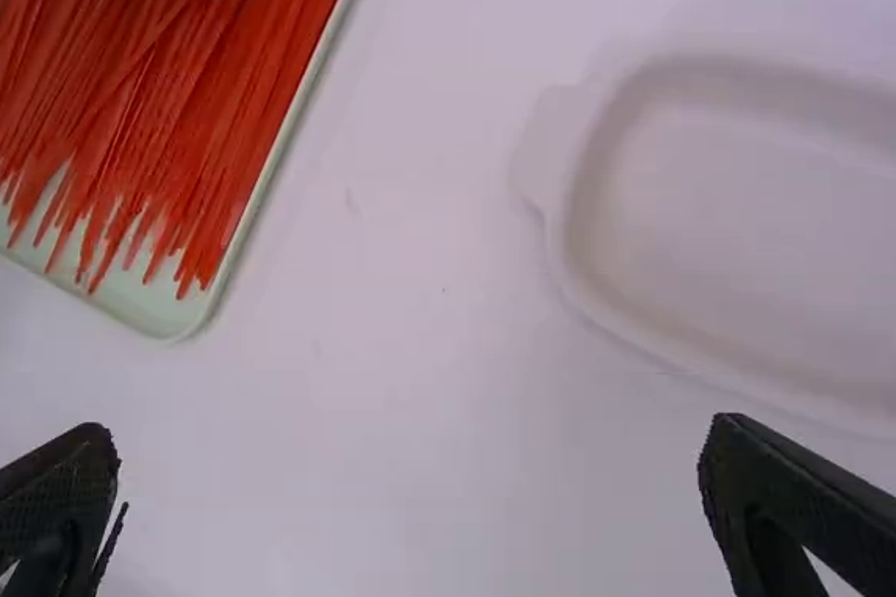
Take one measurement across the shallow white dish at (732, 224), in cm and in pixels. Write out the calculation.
True size ≈ 14.7 cm
Edge pixels: (706, 53), (706, 378)
Size in pixels = 378 − 53 = 325 px
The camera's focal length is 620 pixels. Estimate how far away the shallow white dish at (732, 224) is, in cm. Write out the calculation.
Distance from the camera = focal length × true size / size in pixels = 620 × 14.7 / 325 = 28.0 cm
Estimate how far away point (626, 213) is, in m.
0.310
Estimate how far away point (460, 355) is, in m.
0.323
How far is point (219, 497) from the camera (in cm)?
34.5
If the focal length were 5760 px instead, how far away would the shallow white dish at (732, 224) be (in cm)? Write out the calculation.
Distance from the camera = focal length × true size / size in pixels = 5760 × 14.7 / 325 = 260.5 cm
